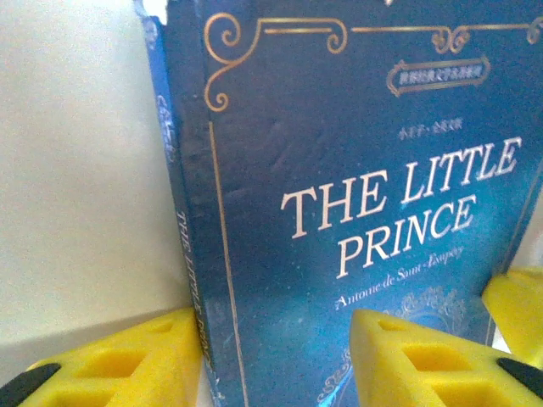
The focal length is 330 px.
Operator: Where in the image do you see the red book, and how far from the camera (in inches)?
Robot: This photo doesn't show any red book.
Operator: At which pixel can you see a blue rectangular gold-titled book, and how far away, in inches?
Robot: (356, 195), 3.5 inches
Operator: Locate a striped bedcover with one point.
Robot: This image doesn't seem to have a striped bedcover in it.
